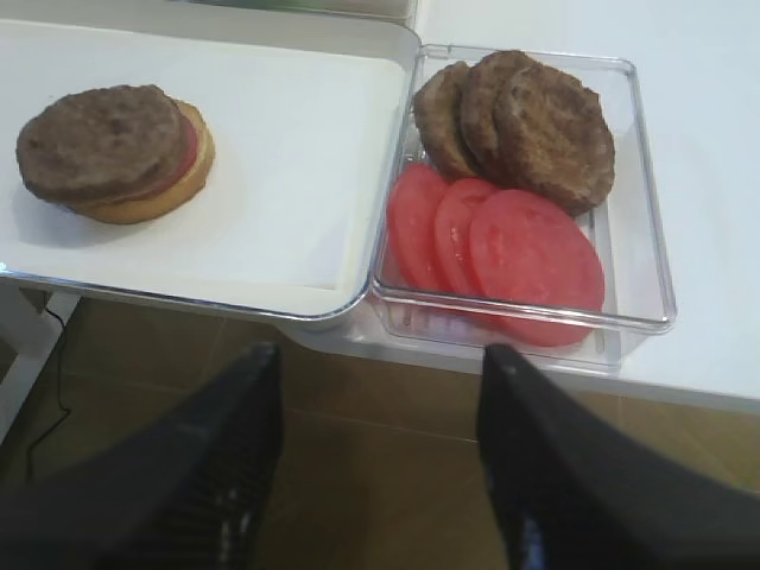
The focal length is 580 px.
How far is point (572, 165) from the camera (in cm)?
32.7
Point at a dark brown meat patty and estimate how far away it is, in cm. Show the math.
Position in the image: (555, 139)
Edges: (529, 68), (579, 213)
Size in pixels = √((579 - 529)² + (213 - 68)²) = 153 px
True size ≈ 8.5 cm
Depth = focal length × true size / size in pixels = 580 × 8.5 / 153 = 32.2 cm
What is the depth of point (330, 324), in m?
0.293
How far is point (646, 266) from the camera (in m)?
0.297
